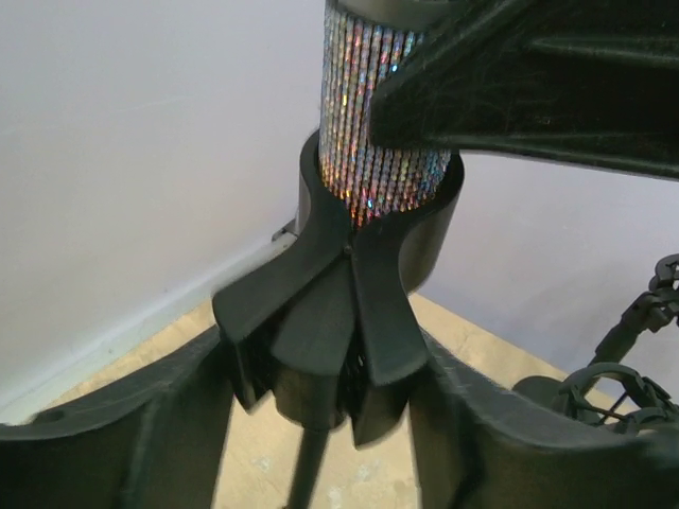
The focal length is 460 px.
Query: Depth reading at the spot at pixel (308, 243) in cm? Roughly is fine.
Result: 12 cm
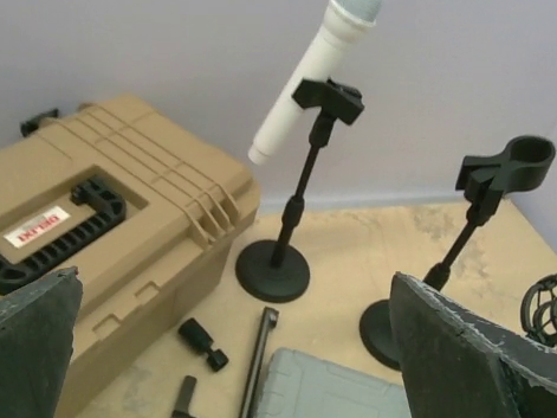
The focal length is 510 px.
Query: Depth reading at the spot at pixel (379, 191) in cm? Roughly is fine.
Result: 93 cm
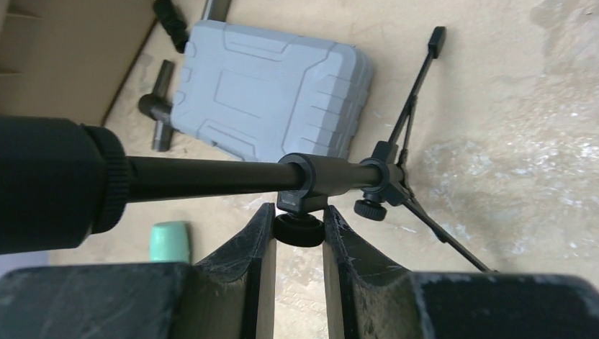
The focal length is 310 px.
Query: Depth reading at the spot at pixel (374, 104) in cm? Roughly is fine.
Result: 27 cm
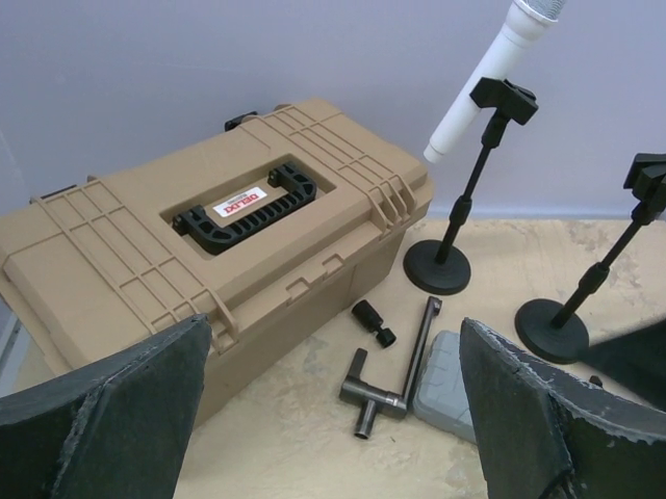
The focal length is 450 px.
Query: Depth reading at the spot at pixel (410, 130) in cm? Roughly is fine.
Result: 70 cm
